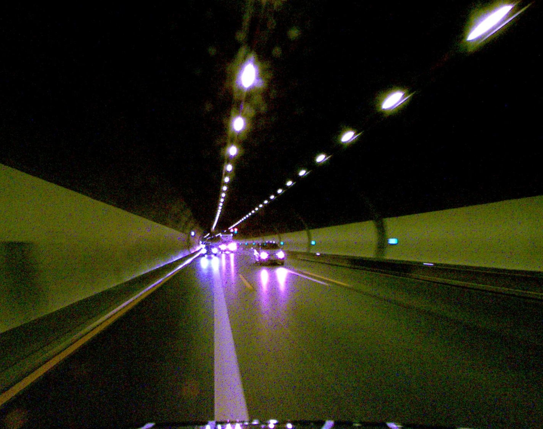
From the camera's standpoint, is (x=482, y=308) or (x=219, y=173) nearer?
(x=482, y=308)

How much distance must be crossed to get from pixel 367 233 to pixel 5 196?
28.1 meters

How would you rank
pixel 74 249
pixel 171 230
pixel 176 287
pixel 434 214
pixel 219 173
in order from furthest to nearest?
pixel 171 230 → pixel 219 173 → pixel 434 214 → pixel 176 287 → pixel 74 249

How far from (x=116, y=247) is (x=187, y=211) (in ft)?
71.4

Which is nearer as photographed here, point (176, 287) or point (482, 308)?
point (482, 308)

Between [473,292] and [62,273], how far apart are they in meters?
11.3

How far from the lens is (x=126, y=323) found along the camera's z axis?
6.87 m

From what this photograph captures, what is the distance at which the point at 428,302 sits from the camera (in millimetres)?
9817

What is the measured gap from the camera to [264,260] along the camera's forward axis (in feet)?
81.3

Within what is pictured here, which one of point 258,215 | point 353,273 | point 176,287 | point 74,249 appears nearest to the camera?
point 74,249

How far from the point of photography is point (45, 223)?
737 cm

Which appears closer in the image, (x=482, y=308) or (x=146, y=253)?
(x=482, y=308)

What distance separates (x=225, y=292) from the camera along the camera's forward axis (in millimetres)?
11852

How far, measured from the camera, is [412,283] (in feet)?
45.3

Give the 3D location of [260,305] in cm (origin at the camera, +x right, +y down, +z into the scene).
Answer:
(-38, 247, 932)

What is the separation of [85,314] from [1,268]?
2.31 metres

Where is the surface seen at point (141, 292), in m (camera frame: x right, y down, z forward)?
(-4.43, 2.62, 10.98)

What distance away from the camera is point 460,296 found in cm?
1103

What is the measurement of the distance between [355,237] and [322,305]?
81.1 ft

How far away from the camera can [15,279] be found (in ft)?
19.6

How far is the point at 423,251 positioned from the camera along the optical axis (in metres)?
23.1

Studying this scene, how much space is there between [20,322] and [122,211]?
8.32 metres

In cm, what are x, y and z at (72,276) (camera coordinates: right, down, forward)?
(-536, 164, 848)
